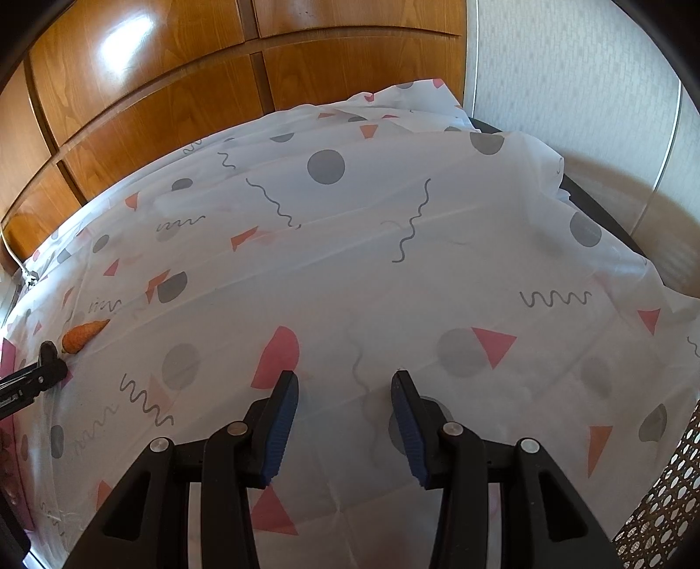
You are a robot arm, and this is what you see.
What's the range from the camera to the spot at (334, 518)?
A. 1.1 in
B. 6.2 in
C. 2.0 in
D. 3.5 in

D. 3.5 in

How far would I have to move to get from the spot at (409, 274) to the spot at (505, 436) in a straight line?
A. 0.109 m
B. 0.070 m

A. 0.109 m

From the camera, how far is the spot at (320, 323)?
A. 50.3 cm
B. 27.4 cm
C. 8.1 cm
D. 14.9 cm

D. 14.9 cm

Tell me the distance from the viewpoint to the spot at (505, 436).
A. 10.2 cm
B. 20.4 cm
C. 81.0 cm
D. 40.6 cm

A. 10.2 cm

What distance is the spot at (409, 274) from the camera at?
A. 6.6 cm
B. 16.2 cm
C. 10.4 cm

B. 16.2 cm

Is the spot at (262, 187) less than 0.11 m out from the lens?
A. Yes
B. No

B. No

